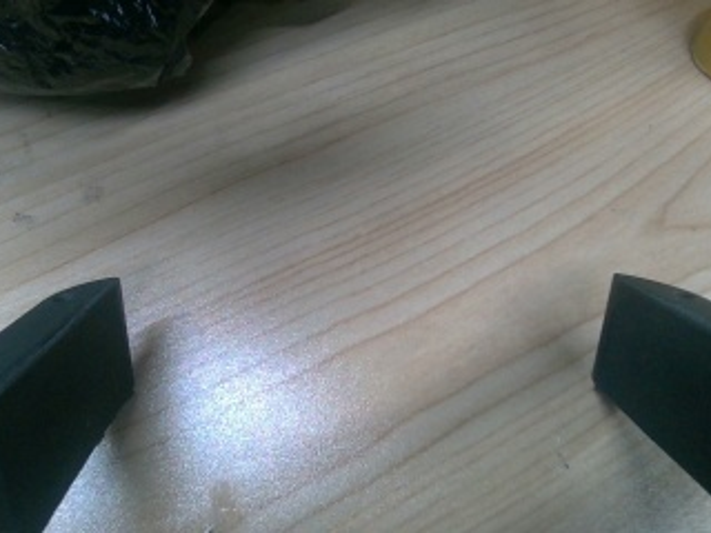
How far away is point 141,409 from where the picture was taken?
0.305ft

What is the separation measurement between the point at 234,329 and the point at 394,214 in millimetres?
47

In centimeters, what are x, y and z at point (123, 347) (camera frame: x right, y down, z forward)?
(-4.0, 1.4, 8.0)

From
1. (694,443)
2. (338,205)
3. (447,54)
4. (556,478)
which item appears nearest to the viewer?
(694,443)

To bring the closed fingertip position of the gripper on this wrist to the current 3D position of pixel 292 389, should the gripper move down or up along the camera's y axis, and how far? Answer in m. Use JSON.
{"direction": "down", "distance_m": 0.018}

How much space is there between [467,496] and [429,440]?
12 millimetres

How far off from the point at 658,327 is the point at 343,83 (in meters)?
0.097

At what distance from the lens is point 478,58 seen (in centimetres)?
14.3

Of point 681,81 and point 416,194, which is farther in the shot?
point 681,81

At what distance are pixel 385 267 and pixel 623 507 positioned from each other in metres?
0.065

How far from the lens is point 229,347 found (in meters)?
0.100

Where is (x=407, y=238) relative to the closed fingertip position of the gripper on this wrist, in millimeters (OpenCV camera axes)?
(13, -14, 1)

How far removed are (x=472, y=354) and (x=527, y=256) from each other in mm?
28

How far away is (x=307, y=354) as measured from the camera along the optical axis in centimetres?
10.1

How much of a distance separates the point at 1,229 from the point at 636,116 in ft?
0.546

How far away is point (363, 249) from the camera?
0.371 feet

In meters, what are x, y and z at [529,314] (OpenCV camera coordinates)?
(0.038, 0.010, 0.110)

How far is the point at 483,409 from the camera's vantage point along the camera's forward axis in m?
0.100

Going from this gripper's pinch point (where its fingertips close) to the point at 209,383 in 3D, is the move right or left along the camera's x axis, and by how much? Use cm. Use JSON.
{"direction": "left", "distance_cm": 2.9}

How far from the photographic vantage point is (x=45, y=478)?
2.30 inches

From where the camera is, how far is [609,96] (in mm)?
141

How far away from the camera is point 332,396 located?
0.098 metres

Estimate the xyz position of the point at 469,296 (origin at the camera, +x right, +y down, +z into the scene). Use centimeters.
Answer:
(2.5, 0.7, 11.0)

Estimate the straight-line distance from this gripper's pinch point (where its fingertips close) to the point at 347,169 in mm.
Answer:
33

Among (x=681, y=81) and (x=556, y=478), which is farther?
(x=681, y=81)

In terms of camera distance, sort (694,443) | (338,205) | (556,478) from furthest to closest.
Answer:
(338,205) > (556,478) > (694,443)

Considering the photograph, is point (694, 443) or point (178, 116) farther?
point (178, 116)
